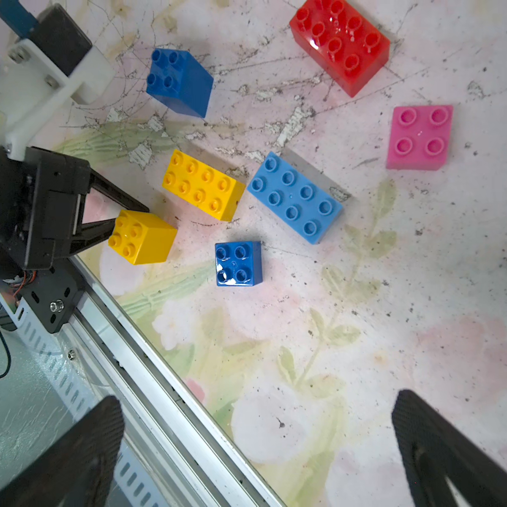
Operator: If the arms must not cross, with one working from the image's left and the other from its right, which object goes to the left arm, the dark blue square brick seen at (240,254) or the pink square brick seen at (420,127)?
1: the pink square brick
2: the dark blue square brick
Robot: 2
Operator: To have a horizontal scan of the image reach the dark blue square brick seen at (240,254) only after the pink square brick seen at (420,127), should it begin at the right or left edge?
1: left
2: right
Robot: 2
